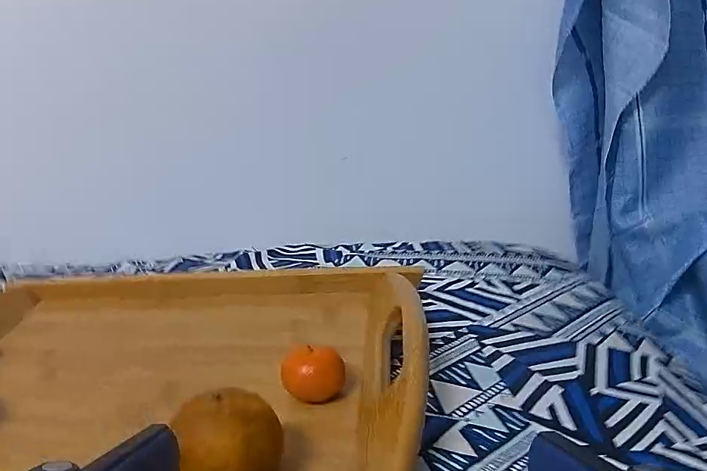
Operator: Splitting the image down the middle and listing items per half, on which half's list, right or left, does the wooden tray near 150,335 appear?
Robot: Left.
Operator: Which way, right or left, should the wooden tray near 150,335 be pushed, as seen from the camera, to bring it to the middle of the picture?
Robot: Right.
